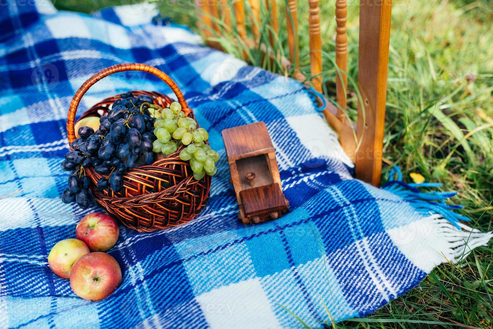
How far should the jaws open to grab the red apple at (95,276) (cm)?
approx. 7.3 cm
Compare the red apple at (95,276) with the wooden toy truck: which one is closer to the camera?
the red apple
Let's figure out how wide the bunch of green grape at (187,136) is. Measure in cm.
approx. 6.5 cm
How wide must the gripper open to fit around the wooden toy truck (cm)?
approx. 7.6 cm
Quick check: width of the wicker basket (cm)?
approx. 18.2 cm
